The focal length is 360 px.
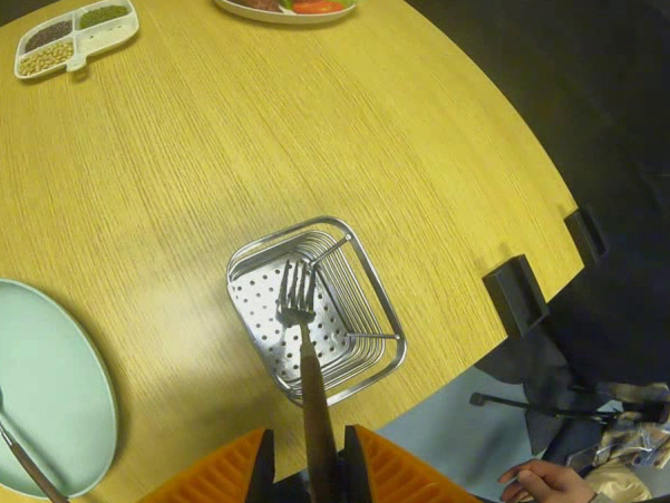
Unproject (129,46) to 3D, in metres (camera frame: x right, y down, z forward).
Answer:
(-0.244, -0.302, 0.315)

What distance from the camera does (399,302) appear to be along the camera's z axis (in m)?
0.30

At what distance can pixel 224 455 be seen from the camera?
10.5cm

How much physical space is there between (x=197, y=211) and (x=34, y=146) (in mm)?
212

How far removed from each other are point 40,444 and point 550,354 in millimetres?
1683

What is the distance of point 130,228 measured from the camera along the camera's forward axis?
0.846ft

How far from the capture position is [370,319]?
27.6 cm

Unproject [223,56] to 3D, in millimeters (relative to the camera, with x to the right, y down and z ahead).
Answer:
(-123, -264, 342)

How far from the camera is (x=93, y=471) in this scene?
0.563 ft

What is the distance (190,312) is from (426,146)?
0.988ft

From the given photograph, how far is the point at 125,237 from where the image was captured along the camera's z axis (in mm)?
254

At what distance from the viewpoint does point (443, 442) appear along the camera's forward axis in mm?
1126

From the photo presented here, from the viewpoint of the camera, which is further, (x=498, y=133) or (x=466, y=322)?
(x=498, y=133)

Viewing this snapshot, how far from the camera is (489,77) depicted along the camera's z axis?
0.46 metres

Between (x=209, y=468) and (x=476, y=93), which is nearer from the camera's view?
(x=209, y=468)

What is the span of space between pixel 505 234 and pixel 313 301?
235mm

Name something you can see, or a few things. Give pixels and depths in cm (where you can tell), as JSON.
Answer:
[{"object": "table", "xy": [171, 144], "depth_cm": 29.0}, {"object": "fork", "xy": [306, 356]}, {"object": "wire cutlery holder", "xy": [324, 308]}, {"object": "pale green plate", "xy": [59, 366], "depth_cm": 19.8}]

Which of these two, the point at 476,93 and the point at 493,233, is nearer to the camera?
the point at 493,233
